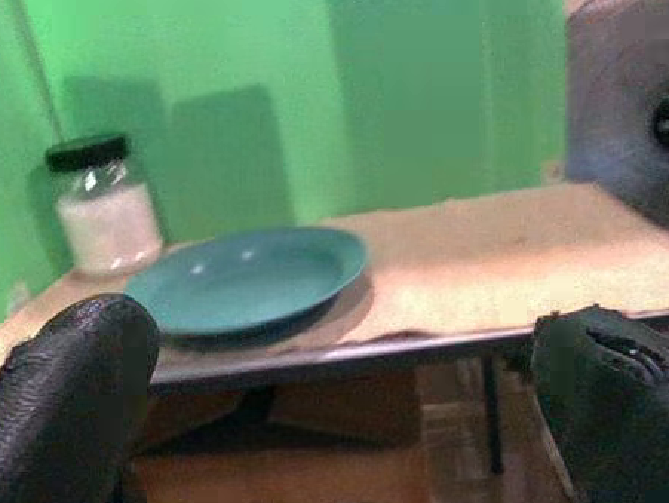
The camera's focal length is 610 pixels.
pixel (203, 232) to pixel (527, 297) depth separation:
24.0 centimetres.
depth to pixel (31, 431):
6.1 centimetres.
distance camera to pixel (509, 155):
70.6 centimetres.
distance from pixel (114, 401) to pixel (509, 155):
67.8 centimetres.
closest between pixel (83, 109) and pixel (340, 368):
Pixel (340, 368).
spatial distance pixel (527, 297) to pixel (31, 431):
46.9 centimetres.
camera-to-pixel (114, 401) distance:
8.0 centimetres.
